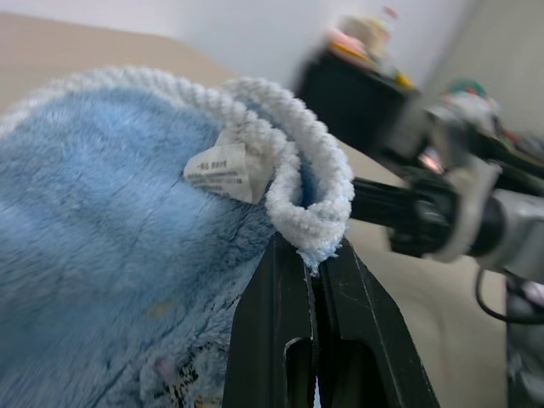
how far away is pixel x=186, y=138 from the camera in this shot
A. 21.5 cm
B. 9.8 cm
B. 9.8 cm
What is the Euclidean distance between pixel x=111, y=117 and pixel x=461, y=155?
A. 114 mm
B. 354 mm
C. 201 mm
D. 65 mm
C. 201 mm
